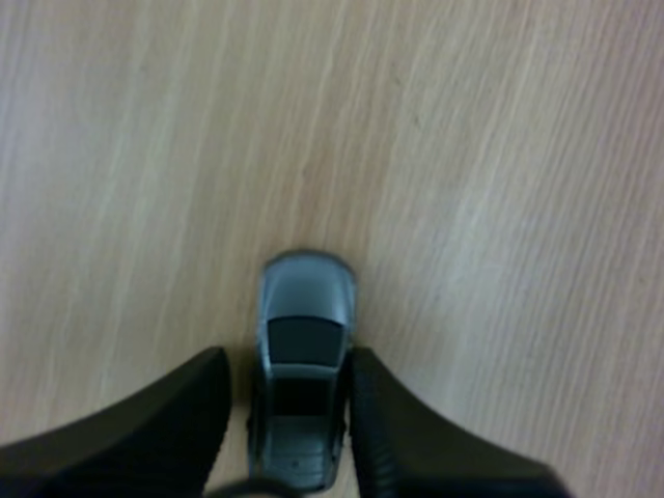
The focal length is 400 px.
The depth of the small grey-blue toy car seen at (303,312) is 10.5 cm.
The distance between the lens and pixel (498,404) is 12.8 cm.
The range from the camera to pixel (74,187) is 11.4 cm.
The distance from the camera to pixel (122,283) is 11.8 cm.
